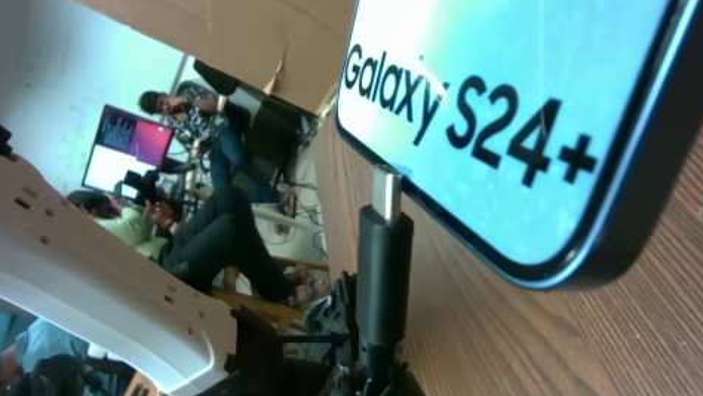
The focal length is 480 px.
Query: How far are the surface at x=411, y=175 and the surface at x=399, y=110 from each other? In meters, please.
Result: Approximately 0.012 m
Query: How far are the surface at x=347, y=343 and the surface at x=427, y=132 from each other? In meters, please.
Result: Approximately 0.440 m
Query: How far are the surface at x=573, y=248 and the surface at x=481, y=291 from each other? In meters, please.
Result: Approximately 0.344 m
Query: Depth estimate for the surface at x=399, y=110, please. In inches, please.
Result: Approximately 3.0 in
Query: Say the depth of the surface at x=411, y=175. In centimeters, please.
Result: Approximately 7.1 cm
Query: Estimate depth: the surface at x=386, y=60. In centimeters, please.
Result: Approximately 8.3 cm
